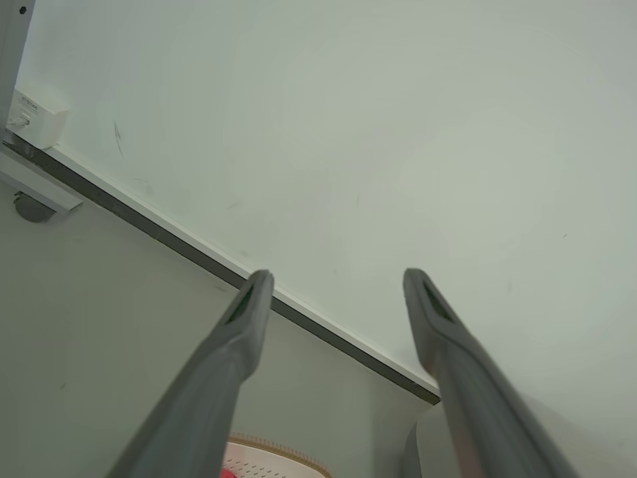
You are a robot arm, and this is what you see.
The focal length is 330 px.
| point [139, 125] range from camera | 65.7 centimeters |
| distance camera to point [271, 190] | 69.9 centimeters |
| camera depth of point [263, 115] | 62.9 centimeters |
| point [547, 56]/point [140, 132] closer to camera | Point [547, 56] |
